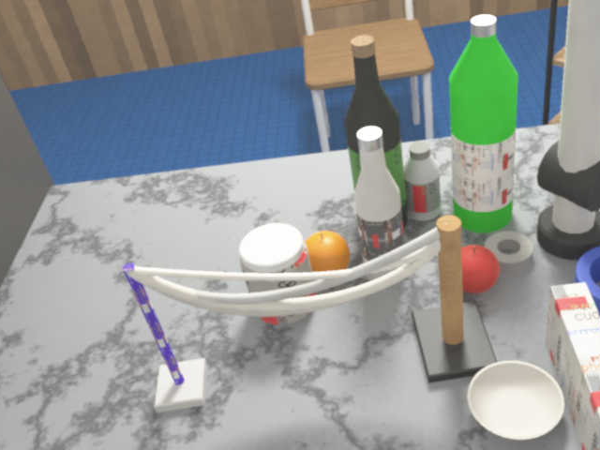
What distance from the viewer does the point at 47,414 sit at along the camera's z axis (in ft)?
2.89

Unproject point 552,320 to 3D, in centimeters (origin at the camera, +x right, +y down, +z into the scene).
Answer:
(29.2, 11.0, 78.1)

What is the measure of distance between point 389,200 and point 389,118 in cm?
12.2

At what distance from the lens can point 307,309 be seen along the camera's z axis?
794 mm

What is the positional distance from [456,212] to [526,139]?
250 mm

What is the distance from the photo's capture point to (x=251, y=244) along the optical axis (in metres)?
0.90

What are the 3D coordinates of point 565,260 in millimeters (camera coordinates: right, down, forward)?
(367, 49, 933)

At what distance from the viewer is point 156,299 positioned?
1012 millimetres

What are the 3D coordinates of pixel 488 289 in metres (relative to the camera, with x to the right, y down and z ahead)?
(0.250, 0.085, 0.899)

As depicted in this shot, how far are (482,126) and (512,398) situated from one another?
13.65 inches

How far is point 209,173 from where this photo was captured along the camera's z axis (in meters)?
1.24

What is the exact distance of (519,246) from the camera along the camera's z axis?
946mm

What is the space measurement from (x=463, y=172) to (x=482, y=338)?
24.2cm

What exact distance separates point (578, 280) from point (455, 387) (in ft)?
0.68

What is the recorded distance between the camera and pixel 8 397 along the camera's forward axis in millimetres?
916

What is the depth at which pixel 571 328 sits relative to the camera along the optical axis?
72.1 centimetres

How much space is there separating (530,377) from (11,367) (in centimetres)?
68.1

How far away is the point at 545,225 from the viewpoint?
942mm
